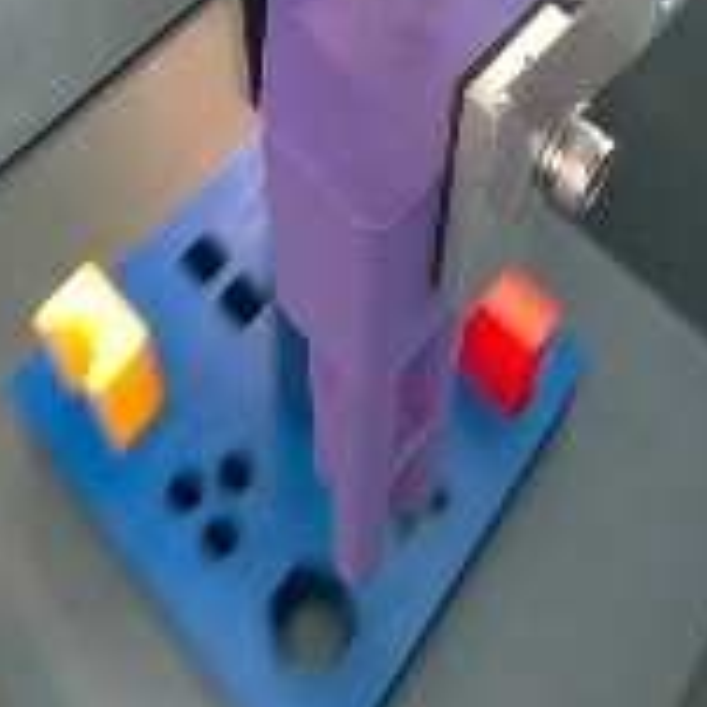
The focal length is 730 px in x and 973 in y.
The range from the camera to the spot at pixel [189, 372] is sixteen inches.
From where the picture was taken, the spot at pixel [629, 531] is about seventeen inches away.
Checking the spot at pixel [447, 67] against the spot at pixel [554, 479], the farther from the camera turns out to be the spot at pixel [554, 479].
Measured from the camera, the spot at pixel [49, 325] is fourteen inches away.
The spot at pixel [297, 386] appears at a camera distance of fifteen inches.
Relative to the camera, the spot at pixel [63, 30] sits at a depth of twenty-one inches.
